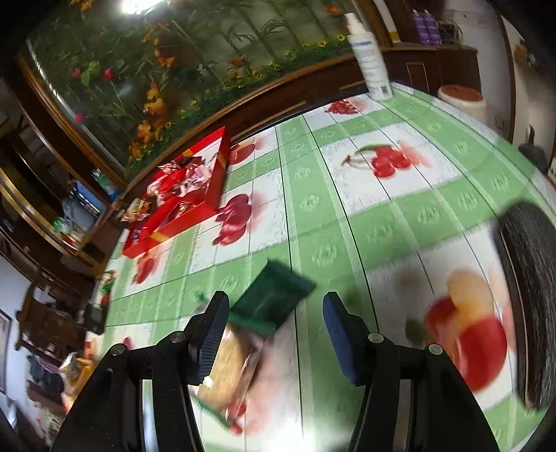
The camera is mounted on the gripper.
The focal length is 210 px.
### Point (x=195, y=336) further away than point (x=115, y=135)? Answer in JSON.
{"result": false}

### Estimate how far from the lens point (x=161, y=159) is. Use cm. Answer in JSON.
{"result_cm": 104.1}

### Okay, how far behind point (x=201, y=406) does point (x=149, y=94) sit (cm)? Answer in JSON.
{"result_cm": 65.2}

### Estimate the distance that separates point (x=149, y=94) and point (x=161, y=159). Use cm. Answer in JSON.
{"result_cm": 40.0}

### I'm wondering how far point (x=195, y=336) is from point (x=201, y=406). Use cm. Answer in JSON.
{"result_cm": 13.6}

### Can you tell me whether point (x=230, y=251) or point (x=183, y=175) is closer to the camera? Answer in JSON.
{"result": "point (x=230, y=251)"}

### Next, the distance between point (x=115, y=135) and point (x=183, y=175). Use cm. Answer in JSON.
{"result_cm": 108.8}

